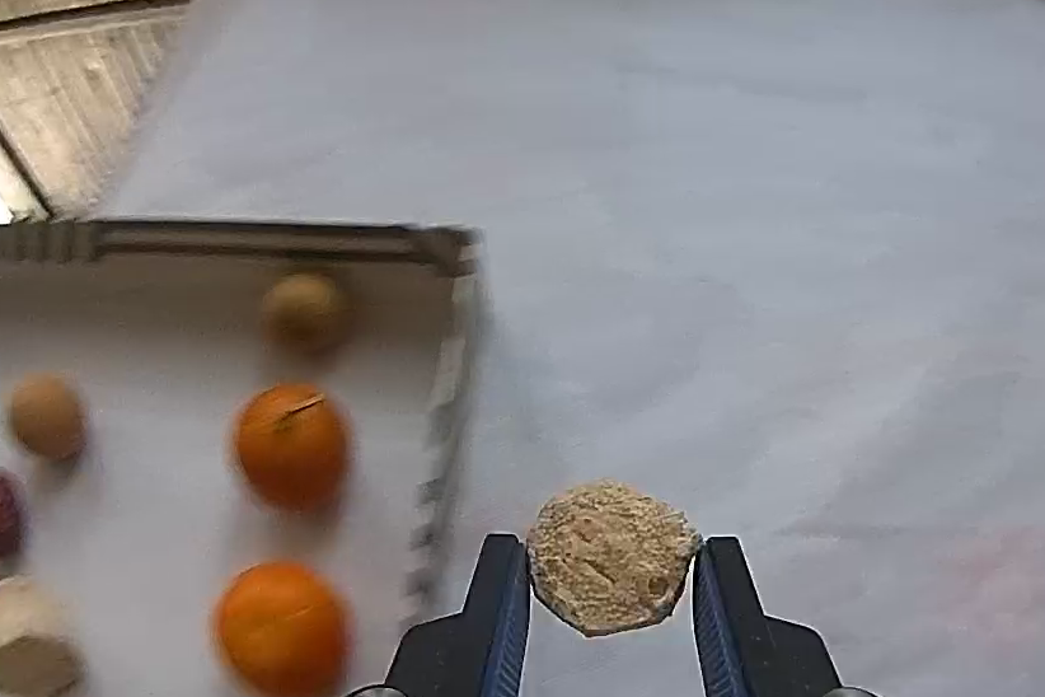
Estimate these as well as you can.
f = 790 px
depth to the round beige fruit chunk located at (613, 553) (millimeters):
119
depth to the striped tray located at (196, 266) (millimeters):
214
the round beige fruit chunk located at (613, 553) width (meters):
0.025
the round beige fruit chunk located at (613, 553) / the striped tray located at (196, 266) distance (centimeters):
16.9
